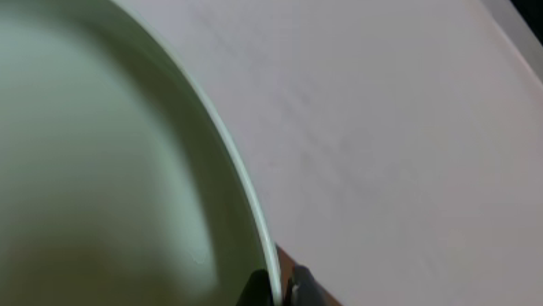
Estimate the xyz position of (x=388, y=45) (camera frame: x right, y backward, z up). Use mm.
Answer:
(106, -399, 97)

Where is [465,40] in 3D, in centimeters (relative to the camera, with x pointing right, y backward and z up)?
(16.9, -38.4, 9.8)

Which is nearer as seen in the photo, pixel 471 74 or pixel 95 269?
pixel 95 269

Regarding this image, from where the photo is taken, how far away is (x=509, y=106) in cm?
41.4

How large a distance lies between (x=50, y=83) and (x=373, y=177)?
1.324 feet

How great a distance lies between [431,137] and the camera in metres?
0.442

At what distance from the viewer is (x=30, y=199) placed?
0.124 metres

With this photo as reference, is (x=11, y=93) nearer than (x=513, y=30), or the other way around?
(x=11, y=93)

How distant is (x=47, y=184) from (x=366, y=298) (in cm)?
53.5

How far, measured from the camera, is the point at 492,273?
1.734 feet

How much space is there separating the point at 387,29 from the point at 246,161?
0.685ft

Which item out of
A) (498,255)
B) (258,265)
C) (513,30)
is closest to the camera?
(258,265)

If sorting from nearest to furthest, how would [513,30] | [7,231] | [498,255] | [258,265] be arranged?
[258,265] → [7,231] → [513,30] → [498,255]

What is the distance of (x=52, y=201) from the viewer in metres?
0.122

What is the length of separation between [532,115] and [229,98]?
29.4 centimetres

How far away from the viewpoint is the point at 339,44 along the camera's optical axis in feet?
1.336

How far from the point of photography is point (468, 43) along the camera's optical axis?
38.5 cm

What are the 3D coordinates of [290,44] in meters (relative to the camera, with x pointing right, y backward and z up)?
(0.017, -0.417, 0.102)

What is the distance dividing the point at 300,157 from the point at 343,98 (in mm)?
85

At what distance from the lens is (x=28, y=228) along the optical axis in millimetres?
126

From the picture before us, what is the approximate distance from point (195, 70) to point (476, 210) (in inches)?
13.16

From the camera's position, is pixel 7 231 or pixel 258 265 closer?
pixel 258 265

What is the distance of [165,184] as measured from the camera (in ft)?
0.364
